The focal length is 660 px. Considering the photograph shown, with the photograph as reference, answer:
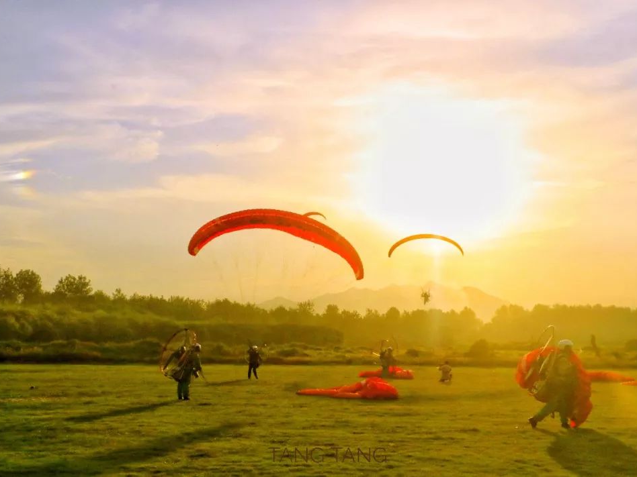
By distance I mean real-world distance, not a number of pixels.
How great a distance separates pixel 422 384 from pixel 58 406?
1819 centimetres

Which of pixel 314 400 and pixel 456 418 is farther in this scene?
pixel 314 400

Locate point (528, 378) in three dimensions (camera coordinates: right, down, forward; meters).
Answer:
(5.62, 3.76, 17.61)

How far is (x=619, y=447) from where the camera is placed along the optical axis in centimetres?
1431

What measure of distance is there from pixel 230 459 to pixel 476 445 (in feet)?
17.9

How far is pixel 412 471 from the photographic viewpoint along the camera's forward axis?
11.6 meters

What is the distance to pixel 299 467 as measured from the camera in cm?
1194

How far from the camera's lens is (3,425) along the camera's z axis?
16.8 meters

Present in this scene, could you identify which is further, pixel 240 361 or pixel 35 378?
pixel 240 361

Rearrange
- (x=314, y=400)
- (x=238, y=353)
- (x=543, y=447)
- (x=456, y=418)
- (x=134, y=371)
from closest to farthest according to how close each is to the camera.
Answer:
(x=543, y=447), (x=456, y=418), (x=314, y=400), (x=134, y=371), (x=238, y=353)

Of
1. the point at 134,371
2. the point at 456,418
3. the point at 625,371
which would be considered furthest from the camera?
the point at 625,371

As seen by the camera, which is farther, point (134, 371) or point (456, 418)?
point (134, 371)

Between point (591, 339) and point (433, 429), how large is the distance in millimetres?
51899

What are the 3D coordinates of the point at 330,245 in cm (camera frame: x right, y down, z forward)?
(46, 27, 2434)

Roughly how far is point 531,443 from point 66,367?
37366mm

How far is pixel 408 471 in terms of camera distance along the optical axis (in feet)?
38.1

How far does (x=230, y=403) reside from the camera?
73.4 feet

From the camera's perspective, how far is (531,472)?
38.3 feet

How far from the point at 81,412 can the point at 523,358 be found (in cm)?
1280

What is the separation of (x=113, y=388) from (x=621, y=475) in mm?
21687

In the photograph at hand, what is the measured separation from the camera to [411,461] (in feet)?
41.3

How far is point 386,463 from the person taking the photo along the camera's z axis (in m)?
12.3

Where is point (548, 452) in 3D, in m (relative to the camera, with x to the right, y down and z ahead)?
(4.77, 4.44, 13.63)
